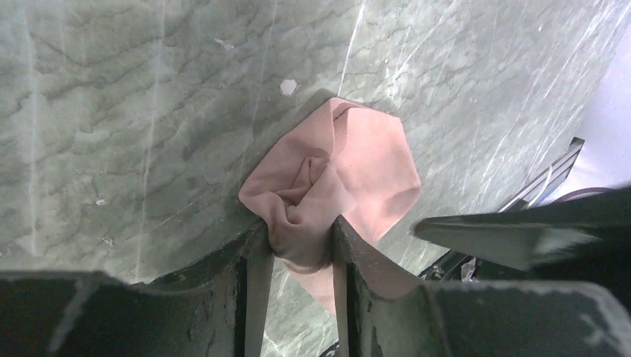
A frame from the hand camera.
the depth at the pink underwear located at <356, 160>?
16.3 centimetres

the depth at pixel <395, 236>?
24.4 centimetres

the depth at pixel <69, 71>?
8.2 centimetres

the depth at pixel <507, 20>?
20.3 centimetres

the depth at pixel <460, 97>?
20.9 centimetres

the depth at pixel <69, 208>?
9.6 centimetres

